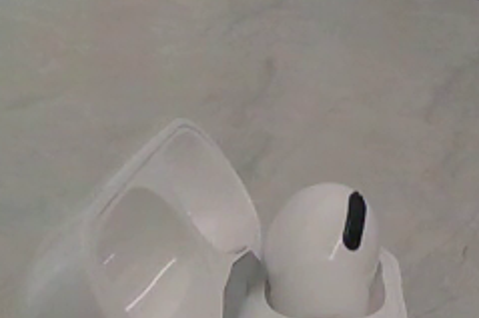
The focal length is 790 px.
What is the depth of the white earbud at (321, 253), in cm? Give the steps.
Real size: about 1.4 cm
Opposite edges: (263, 253), (377, 253)
Apparent size = 377 - 263 = 114 px
Depth = focal length * real size / apparent size = 790 * 1.4 / 114 = 9.7 cm
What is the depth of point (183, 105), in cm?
53.3
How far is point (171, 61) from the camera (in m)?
0.572
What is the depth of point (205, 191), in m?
0.105
